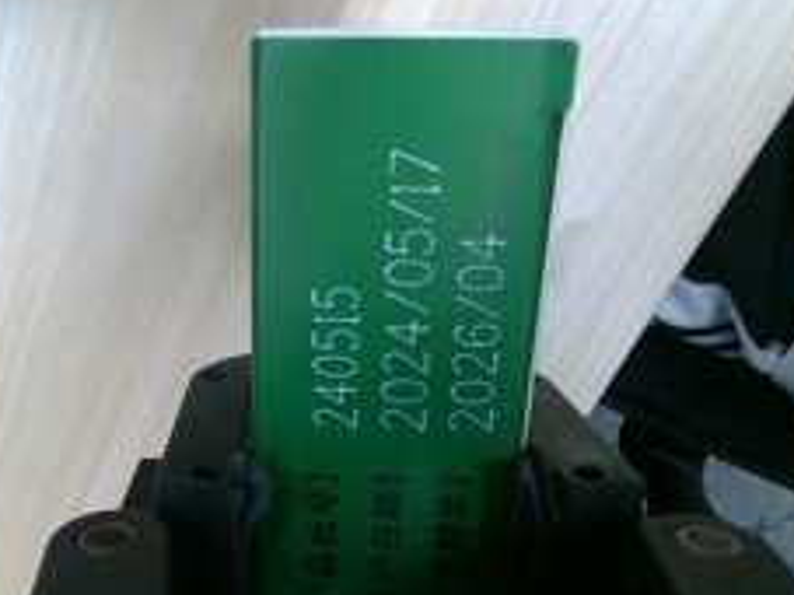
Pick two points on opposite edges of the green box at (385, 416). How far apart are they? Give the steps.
True span ~ 2.8 cm
Edge pixels: (253, 416), (522, 416)
Span in pixels = 522 - 253 = 269 px
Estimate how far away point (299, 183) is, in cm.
7.2
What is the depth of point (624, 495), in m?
0.08
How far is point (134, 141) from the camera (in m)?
0.23
